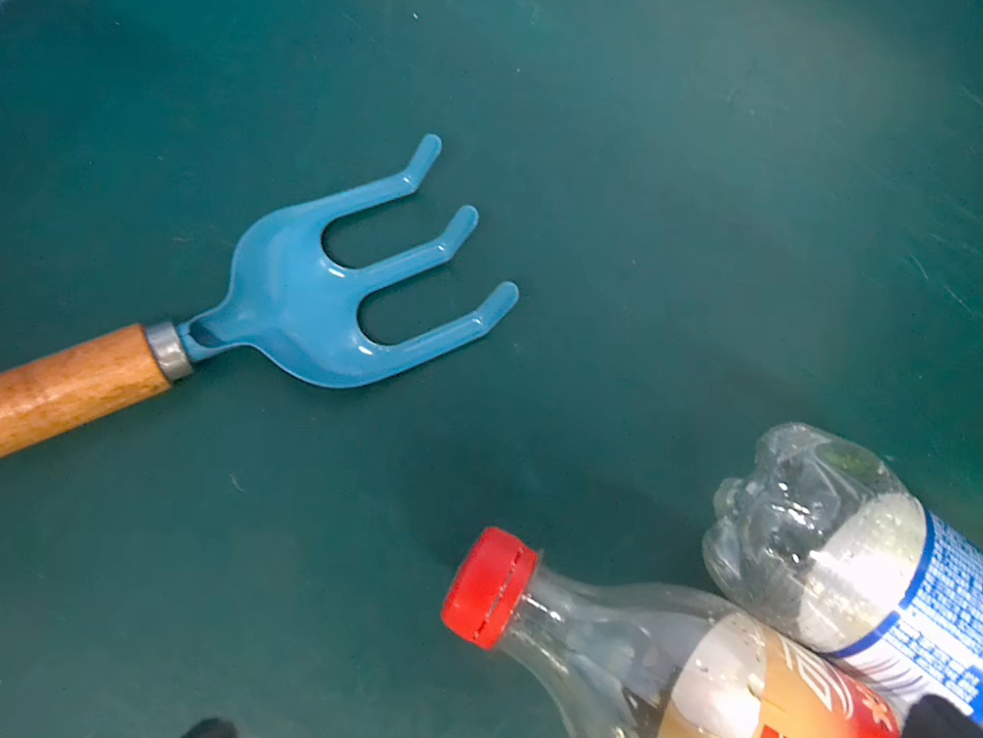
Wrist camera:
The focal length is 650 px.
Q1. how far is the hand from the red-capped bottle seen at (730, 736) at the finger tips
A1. 4 in, roughly.

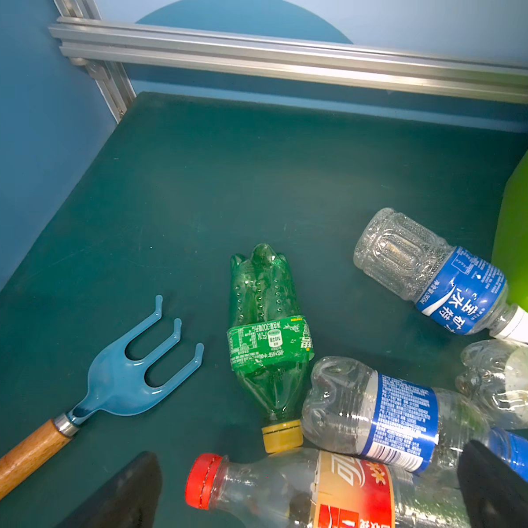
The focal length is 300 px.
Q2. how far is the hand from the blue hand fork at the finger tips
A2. 9 in, roughly.

